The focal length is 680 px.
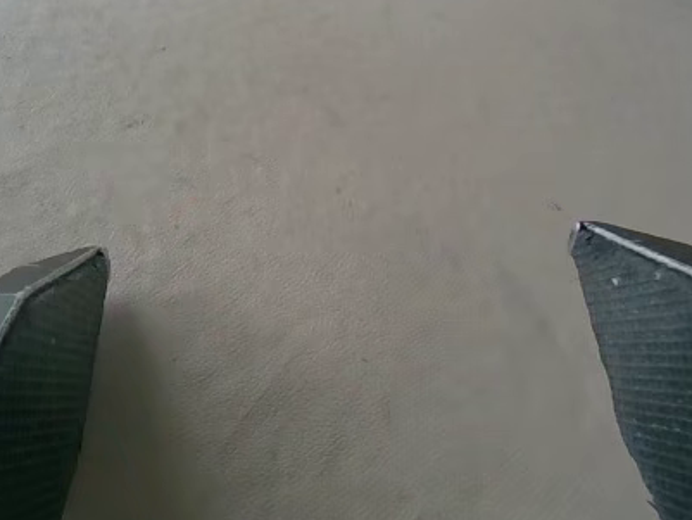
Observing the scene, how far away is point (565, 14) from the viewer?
0.637 ft

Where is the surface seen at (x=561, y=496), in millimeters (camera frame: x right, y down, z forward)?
(31, 34, 103)

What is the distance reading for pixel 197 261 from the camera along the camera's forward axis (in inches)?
4.40

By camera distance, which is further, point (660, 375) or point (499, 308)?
point (499, 308)

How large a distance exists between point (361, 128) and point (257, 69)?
0.086 feet

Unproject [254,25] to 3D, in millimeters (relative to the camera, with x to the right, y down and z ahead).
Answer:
(-21, -54, 154)

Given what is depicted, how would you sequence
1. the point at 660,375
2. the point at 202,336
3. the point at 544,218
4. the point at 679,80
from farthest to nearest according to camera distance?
the point at 679,80
the point at 544,218
the point at 202,336
the point at 660,375

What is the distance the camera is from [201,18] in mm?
151

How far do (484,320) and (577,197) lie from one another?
1.63 inches

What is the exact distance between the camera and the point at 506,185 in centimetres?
14.1

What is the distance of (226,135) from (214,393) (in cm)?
5.3

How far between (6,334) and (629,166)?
134mm

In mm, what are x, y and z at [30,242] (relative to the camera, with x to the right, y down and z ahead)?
(-50, -3, 105)

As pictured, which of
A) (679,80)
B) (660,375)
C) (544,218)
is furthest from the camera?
(679,80)

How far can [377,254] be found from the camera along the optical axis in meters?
0.122

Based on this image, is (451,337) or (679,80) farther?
(679,80)

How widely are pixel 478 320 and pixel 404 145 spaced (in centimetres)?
4.2

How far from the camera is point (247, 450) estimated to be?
0.315 feet

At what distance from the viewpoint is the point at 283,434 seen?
0.098m

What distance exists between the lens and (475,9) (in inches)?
7.20

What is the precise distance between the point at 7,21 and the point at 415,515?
122 millimetres

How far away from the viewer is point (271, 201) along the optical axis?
123 millimetres

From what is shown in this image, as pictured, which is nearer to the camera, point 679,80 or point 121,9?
point 121,9
